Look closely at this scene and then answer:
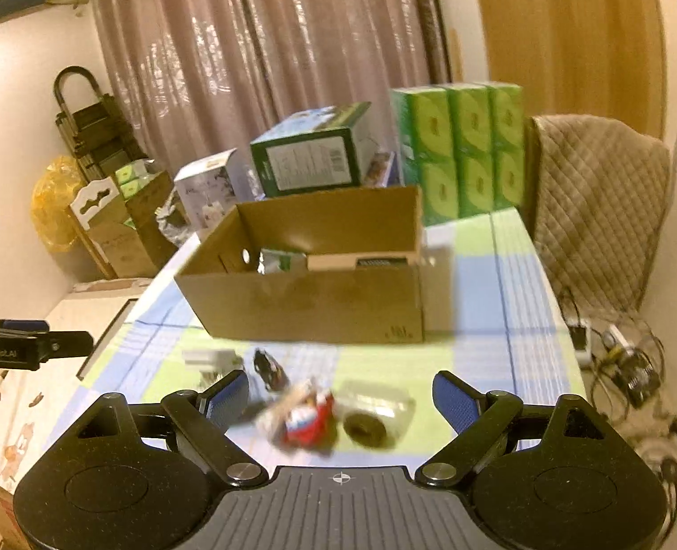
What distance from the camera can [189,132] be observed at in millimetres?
1631

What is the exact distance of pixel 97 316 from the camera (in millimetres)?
1125

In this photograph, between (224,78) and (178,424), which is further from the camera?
(224,78)

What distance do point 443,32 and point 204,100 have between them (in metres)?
1.241

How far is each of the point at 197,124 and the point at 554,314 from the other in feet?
6.043

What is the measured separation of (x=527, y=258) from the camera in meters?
0.502

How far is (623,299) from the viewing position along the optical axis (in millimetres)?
680

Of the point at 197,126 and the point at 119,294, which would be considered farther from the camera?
the point at 197,126

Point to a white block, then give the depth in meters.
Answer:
[203, 358], 0.399 meters

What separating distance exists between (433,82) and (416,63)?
0.399ft

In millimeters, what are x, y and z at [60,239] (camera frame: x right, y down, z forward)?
(-1397, -207, 1238)

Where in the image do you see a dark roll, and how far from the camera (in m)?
[371, 420], 0.303 m

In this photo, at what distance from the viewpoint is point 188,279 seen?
0.424 metres

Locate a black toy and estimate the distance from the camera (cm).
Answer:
[266, 365], 41.2 cm

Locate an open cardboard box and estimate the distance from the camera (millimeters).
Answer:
[306,299], 399 millimeters

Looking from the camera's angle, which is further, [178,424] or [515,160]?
[515,160]

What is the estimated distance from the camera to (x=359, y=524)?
42 millimetres

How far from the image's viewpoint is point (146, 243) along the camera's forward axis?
123.1 centimetres

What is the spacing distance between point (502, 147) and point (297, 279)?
18.63 inches

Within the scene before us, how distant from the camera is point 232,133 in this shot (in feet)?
5.353

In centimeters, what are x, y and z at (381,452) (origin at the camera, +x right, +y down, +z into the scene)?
(4.5, 18.3, 31.0)
